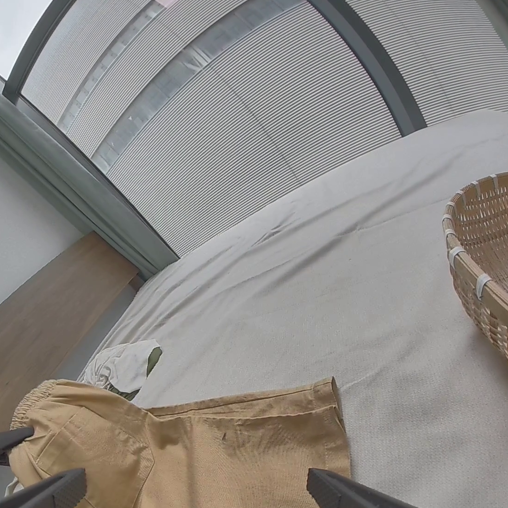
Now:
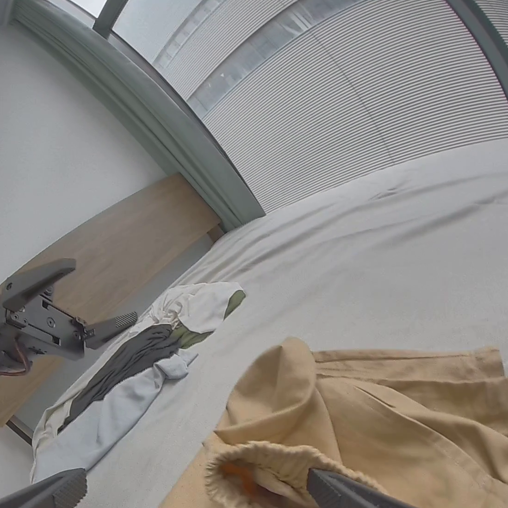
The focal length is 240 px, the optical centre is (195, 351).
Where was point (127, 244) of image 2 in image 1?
[55, 310]
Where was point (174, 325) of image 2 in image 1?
[107, 388]
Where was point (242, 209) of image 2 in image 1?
[157, 257]
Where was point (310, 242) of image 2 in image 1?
[209, 293]
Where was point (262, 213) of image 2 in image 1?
[174, 258]
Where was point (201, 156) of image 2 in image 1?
[112, 214]
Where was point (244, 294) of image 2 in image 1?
[160, 351]
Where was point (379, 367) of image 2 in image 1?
[250, 407]
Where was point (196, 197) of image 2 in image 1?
[113, 252]
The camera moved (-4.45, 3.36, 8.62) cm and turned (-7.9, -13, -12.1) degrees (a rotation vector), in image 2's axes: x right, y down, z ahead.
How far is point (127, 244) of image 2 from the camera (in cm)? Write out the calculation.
Same point in image 1: (55, 310)
Lens distortion: too large to triangulate
Estimated depth ~ 102.6 cm
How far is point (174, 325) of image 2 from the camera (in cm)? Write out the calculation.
Same point in image 1: (107, 388)
Lens distortion: small
Corrected for the turn = (107, 388) rotated by (7.9, 13, 12.1) degrees = (163, 341)
Disparity in y = 341 - 325 = 16 px
Pixels from centre = 341 - 351 = -10 px
Depth = (focal length * move down - pixels from centre * move ahead) / disparity = (240 * 3.36 - (-10) * 8.62) / 16 = (806.4 - (-86.2)) / 16 = 892.6 / 16 = 55.8 cm
